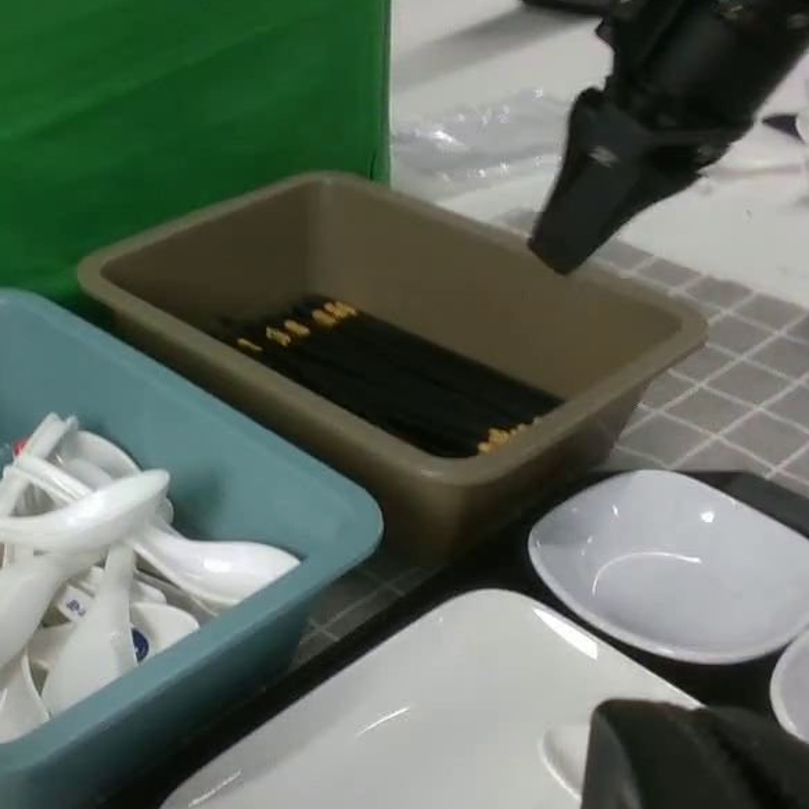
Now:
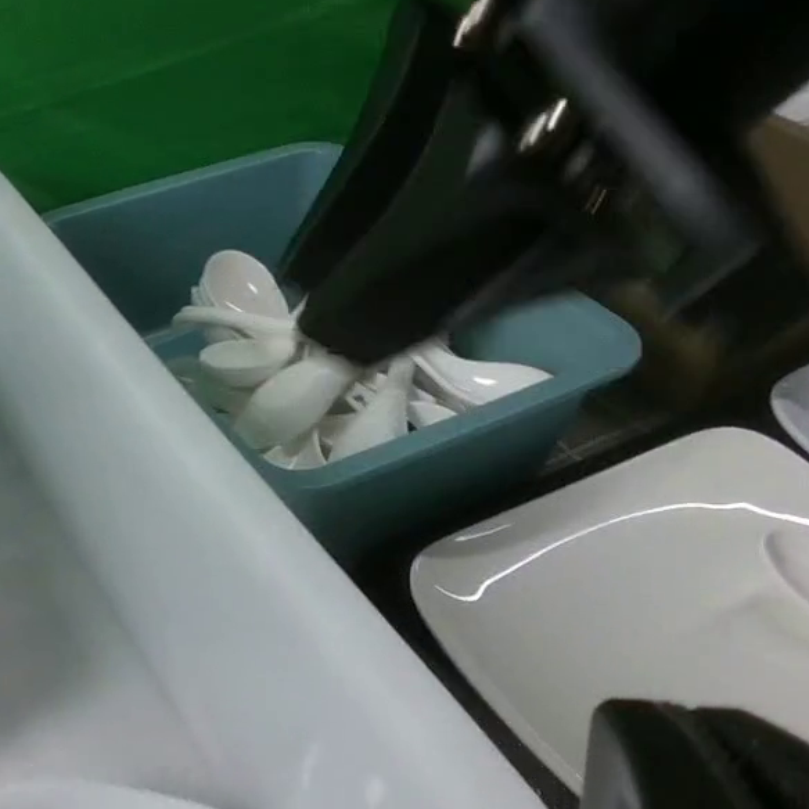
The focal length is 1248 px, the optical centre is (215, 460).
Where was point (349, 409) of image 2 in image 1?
[64, 619]
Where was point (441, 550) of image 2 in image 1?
[185, 801]
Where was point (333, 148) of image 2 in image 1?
[19, 296]
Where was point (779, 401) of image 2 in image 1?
[536, 548]
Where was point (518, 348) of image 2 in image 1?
[254, 522]
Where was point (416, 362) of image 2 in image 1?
[136, 551]
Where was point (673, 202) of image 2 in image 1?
moved
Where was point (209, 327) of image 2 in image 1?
out of view
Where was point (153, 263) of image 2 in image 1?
out of view
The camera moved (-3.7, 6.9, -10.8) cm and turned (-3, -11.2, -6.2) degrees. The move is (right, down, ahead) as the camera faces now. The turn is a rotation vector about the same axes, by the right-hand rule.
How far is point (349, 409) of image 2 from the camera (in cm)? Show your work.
Match in image 1: (64, 619)
Lens distortion: small
With the camera's turn undone = (64, 619) rotated by (3, 11.2, 6.2) degrees = (296, 548)
Disparity in y = 548 − 409 = 139 px
Pixels from centre = 548 − 460 = 88 px
Depth = (focal length × move down − pixels from centre × move ahead) ÷ disparity = (1248 × 6.9 − 88 × (-10.8)) ÷ 139 = (8611.2 − (-950.4)) ÷ 139 = 9561.6 ÷ 139 = 68.8 cm
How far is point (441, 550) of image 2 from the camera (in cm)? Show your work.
Match in image 1: (185, 801)
Lens distortion: small
With the camera's turn undone = (185, 801) rotated by (3, 11.2, 6.2) degrees = (396, 743)
Disparity in y = 743 − 550 = 193 px
Pixels from centre = 743 − 460 = 283 px
Depth = (focal length × move down − pixels from centre × move ahead) ÷ disparity = (1248 × 6.9 − 283 × (-10.8)) ÷ 193 = (8611.2 − (-3056.4)) ÷ 193 = 11667.6 ÷ 193 = 60.5 cm
